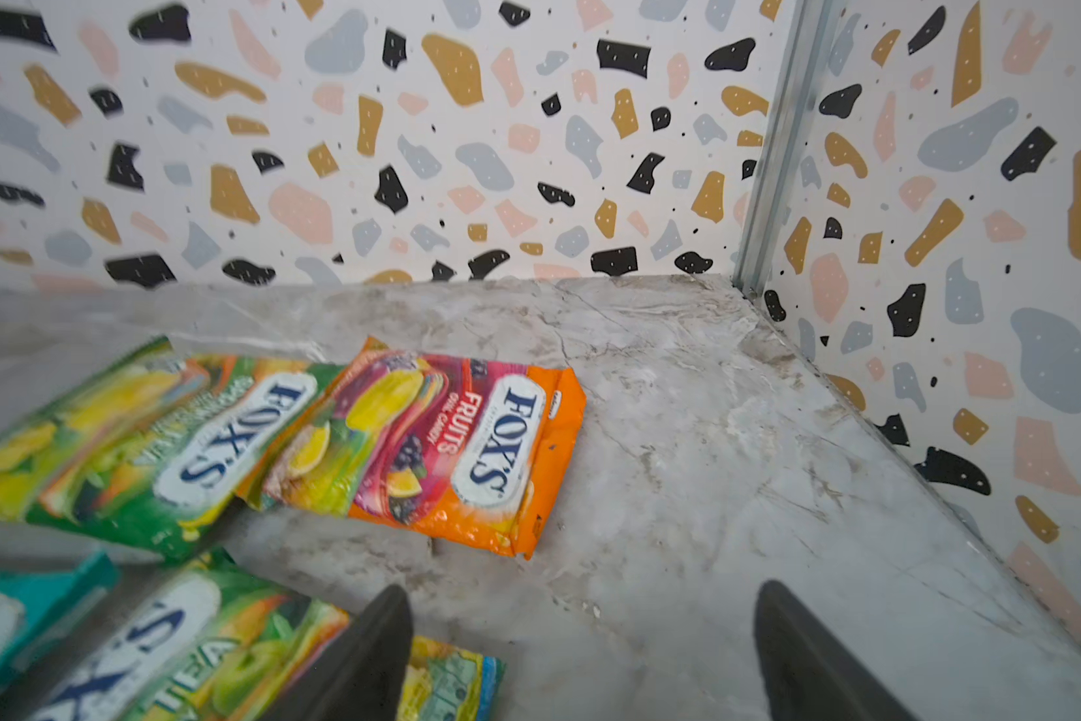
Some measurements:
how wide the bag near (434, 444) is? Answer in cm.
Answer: 15.0 cm
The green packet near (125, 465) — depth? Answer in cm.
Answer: 21.9 cm
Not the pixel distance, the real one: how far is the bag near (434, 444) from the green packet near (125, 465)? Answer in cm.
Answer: 15.0 cm
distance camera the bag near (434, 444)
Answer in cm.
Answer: 24.2 cm
